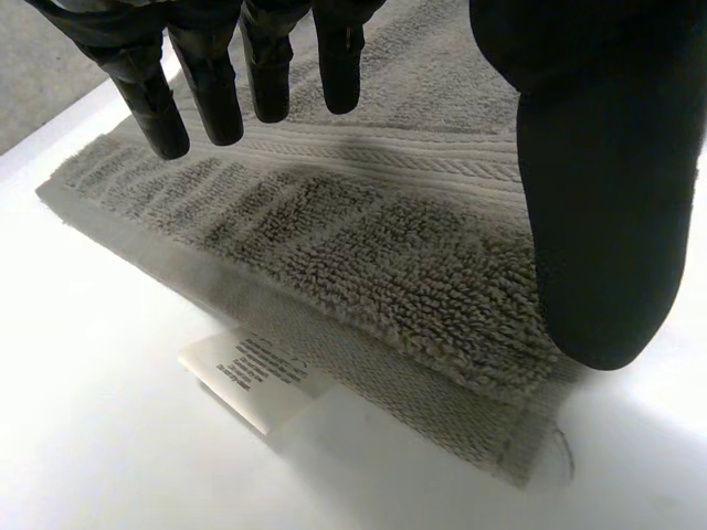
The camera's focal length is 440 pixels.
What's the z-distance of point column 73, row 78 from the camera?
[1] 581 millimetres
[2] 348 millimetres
1
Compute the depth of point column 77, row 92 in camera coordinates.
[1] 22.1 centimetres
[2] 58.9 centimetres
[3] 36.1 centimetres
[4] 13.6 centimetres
2
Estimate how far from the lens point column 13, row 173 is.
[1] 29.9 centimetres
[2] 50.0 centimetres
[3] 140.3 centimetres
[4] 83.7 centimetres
2
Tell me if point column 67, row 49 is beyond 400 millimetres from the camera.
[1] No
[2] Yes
2
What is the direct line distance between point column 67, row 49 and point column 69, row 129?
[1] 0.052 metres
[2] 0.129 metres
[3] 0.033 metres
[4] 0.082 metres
2
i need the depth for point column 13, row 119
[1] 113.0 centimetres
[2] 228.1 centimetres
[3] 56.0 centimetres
3
